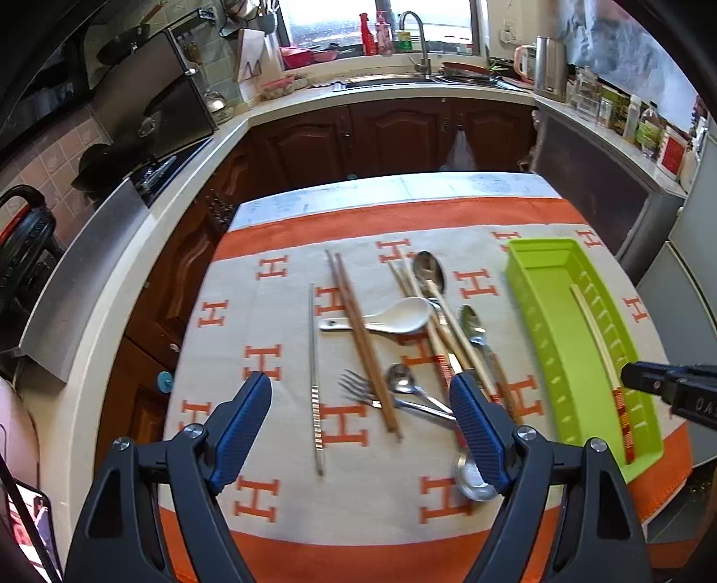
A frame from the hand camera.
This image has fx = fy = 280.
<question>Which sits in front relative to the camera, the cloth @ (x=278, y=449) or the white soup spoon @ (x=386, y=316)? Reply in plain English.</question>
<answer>The cloth is nearer the lens.</answer>
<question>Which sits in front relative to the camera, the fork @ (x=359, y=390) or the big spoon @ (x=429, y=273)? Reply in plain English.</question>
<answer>The fork is nearer the lens.</answer>
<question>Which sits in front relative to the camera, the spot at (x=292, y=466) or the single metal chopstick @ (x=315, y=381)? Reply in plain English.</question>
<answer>The spot at (x=292, y=466) is nearer the lens.</answer>
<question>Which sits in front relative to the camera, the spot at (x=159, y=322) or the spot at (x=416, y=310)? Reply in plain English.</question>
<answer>The spot at (x=416, y=310) is nearer the lens.</answer>
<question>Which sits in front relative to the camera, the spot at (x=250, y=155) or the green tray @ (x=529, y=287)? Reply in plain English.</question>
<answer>The green tray @ (x=529, y=287) is nearer the lens.</answer>
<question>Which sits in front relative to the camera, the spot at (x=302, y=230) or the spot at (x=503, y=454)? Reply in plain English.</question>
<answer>The spot at (x=503, y=454) is nearer the lens.</answer>
